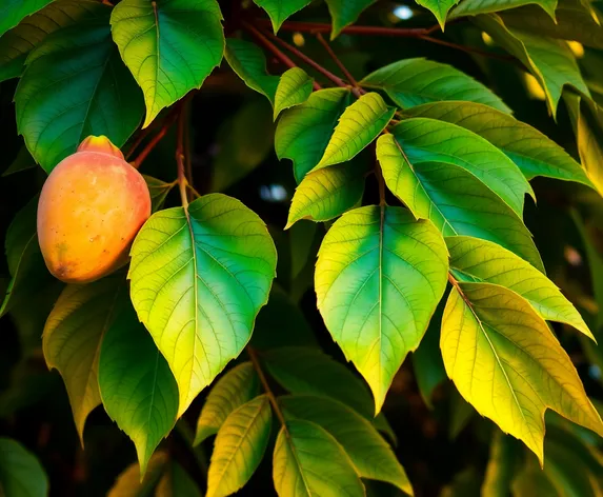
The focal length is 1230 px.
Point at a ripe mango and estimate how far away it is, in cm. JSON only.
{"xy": [91, 212], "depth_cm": 64.2}
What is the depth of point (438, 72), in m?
0.774
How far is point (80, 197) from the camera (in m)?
0.643
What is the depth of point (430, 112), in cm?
73.5
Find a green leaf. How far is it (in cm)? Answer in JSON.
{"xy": [202, 284], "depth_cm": 65.9}
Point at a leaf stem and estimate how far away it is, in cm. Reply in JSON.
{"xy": [266, 384], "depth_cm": 80.9}
